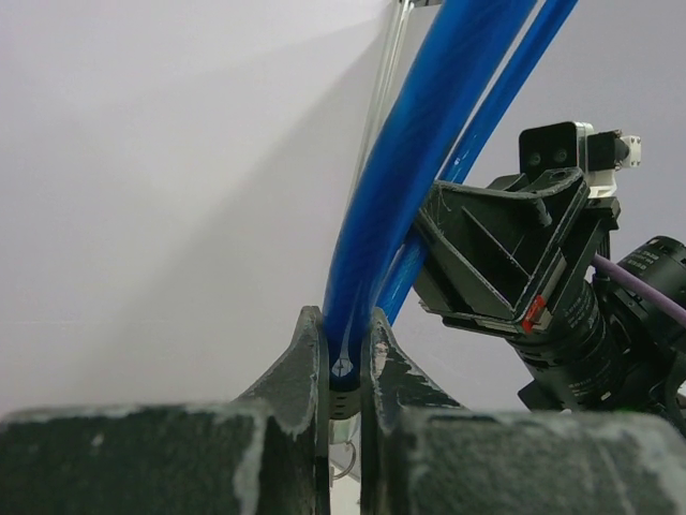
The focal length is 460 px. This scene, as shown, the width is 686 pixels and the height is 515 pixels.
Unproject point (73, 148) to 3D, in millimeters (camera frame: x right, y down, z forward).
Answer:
(-341, -138, 592)

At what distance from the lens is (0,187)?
0.546m

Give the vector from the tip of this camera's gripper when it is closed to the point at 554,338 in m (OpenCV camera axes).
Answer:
(0.116, 0.026, 0.106)

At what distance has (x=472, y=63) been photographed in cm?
7.3

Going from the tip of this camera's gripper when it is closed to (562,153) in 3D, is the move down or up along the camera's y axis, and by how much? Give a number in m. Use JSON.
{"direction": "up", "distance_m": 0.084}

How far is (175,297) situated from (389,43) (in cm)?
66.1

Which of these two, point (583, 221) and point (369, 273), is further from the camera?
point (583, 221)

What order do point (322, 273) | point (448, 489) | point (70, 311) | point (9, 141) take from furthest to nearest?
point (322, 273), point (70, 311), point (9, 141), point (448, 489)

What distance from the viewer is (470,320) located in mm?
244

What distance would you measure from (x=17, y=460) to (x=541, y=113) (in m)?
0.870

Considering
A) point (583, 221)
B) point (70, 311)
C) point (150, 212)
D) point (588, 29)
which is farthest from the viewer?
point (588, 29)

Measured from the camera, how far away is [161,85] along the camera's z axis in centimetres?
65.4

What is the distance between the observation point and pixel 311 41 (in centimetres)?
82.9

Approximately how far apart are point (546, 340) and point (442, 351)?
599 mm

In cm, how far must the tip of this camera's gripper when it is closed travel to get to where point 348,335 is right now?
3.8

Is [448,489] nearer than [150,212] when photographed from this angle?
Yes

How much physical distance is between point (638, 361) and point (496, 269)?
0.445 ft

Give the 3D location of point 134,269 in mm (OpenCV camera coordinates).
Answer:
(-305, 18, 685)

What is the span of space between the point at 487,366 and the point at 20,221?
71.2cm

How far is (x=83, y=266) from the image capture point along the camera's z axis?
0.631 m

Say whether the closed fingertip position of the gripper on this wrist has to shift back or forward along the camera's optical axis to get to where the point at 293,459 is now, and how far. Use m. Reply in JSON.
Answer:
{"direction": "back", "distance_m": 0.104}

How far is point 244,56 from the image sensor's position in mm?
737

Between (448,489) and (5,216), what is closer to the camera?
(448,489)

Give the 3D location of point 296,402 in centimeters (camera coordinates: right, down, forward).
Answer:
(-0.8, 2.4, 7.6)

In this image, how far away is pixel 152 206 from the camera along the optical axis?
2.244 feet

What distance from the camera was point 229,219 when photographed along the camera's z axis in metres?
0.785

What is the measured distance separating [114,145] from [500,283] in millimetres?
581
